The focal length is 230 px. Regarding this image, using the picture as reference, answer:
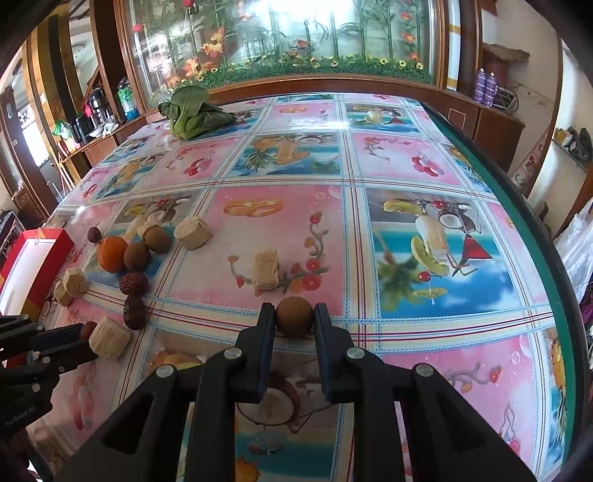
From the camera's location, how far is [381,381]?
61 mm

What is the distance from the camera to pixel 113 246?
14.9 cm

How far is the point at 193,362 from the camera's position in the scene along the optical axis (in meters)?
0.114

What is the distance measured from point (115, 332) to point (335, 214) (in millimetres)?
187

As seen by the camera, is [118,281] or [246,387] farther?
[118,281]

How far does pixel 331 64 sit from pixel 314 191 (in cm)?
113.9

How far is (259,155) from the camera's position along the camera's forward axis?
263 mm

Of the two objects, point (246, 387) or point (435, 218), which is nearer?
point (246, 387)

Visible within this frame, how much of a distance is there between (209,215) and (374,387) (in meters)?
0.186

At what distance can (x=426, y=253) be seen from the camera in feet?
0.484

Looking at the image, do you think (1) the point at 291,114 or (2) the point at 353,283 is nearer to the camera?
(2) the point at 353,283

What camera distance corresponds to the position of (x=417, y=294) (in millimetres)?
128

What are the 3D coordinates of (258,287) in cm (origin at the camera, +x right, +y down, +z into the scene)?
(-2.1, 2.2, 13.3)

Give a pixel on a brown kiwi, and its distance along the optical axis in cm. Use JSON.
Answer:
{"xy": [294, 312], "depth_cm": 11.1}

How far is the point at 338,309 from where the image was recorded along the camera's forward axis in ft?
0.425

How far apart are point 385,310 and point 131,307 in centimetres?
16.6

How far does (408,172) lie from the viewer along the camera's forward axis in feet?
0.712

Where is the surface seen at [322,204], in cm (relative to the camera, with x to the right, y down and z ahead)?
(2.4, -3.9, 19.1)
